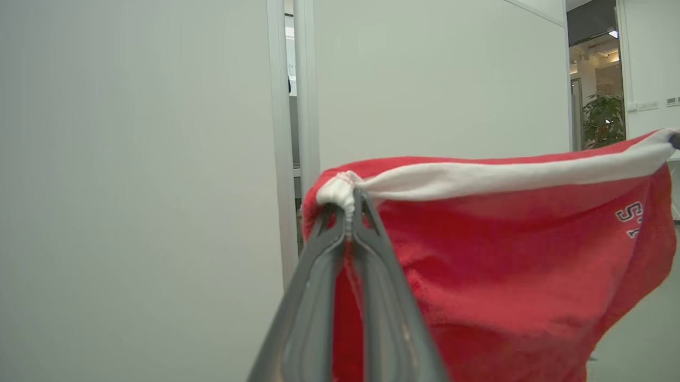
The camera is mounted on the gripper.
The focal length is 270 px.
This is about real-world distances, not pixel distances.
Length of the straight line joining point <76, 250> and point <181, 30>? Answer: 36.0 cm
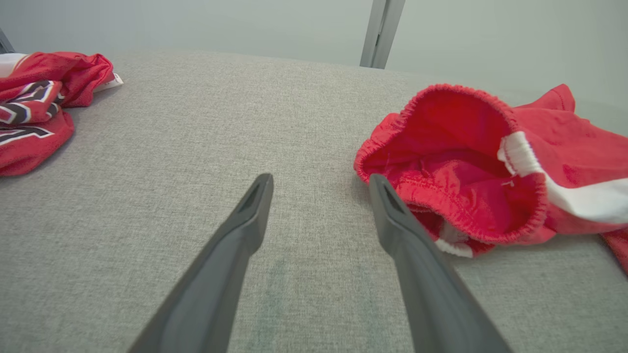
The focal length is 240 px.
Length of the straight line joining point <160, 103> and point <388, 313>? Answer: 26.8 cm
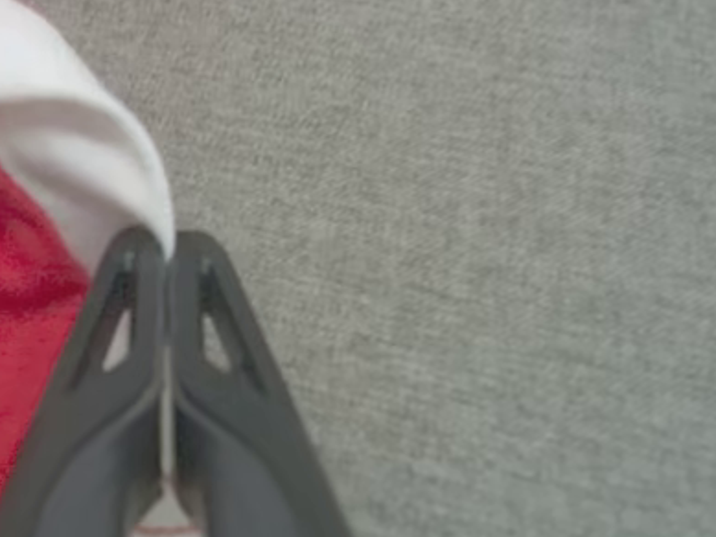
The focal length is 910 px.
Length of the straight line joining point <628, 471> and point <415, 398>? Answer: 2.8 cm
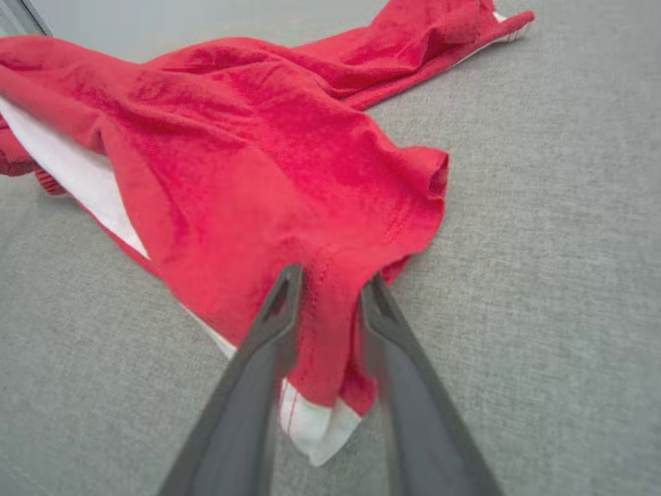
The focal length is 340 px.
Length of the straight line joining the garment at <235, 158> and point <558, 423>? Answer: 15.3 cm
